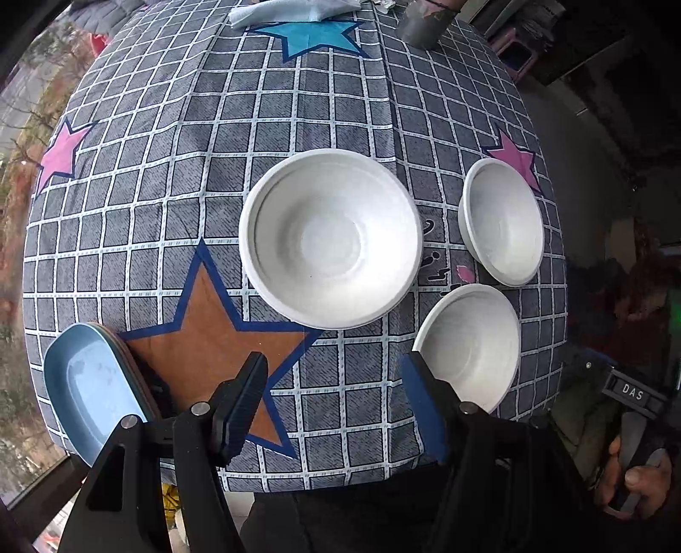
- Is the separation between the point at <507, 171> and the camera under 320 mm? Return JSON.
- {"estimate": true}
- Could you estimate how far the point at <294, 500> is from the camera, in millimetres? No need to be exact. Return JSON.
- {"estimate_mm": 195}
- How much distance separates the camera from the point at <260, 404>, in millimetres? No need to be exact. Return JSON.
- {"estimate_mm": 199}
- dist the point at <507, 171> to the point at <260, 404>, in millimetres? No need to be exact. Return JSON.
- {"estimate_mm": 336}
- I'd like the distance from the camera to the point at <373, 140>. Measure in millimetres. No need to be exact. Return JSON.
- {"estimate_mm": 230}
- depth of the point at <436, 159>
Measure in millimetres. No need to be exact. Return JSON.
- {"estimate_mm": 245}
